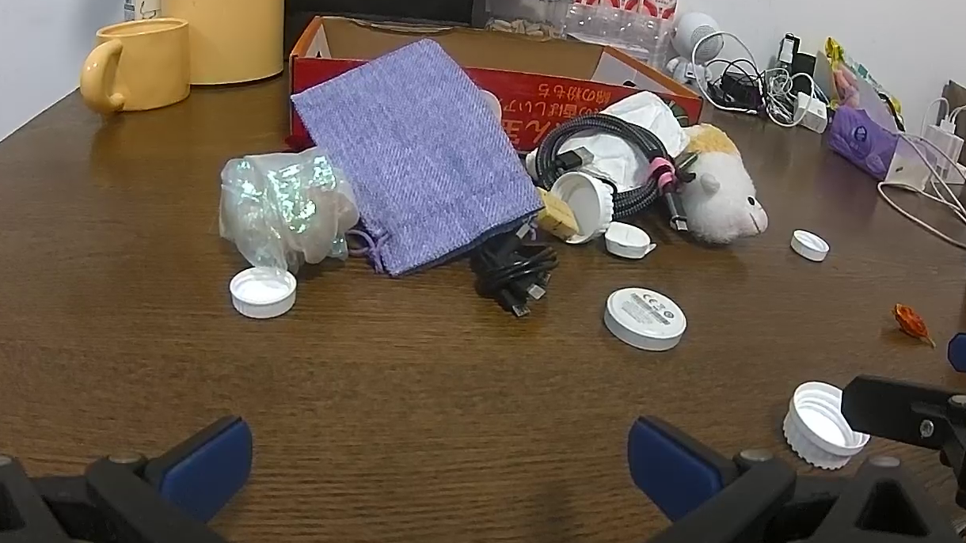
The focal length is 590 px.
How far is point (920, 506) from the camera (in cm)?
6.5
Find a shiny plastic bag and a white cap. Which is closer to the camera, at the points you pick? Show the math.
Shiny plastic bag: at (289, 210), depth ≈ 25.6 cm
White cap: at (817, 431), depth ≈ 19.9 cm
Depths: 19.9 < 25.6
Answer: white cap
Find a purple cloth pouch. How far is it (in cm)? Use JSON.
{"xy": [857, 138], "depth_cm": 64.4}
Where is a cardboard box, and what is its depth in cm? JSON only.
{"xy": [545, 85], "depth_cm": 41.9}
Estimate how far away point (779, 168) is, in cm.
55.8
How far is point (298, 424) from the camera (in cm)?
20.4
